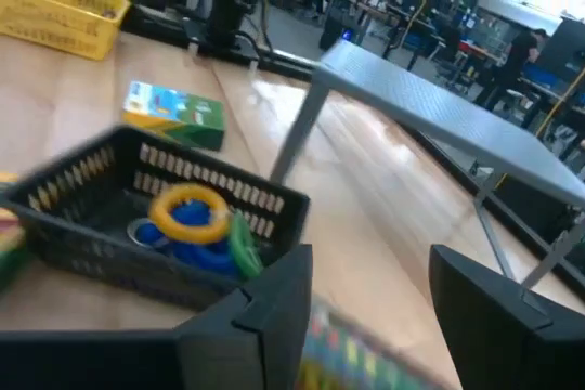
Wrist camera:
Q1. how much to move the arm left or right and up or down so it lines up with the yellow-green crayon box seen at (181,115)
A1. left: 18.0 cm, up: 0.8 cm

Q2. Quick one: lateral offset from the jaws to the basket seen at (78,200)?
A2. left: 18.6 cm

Q3. How much reach is still needed along the approach axis to get level with the basket seen at (78,200)?
A3. 11.8 cm

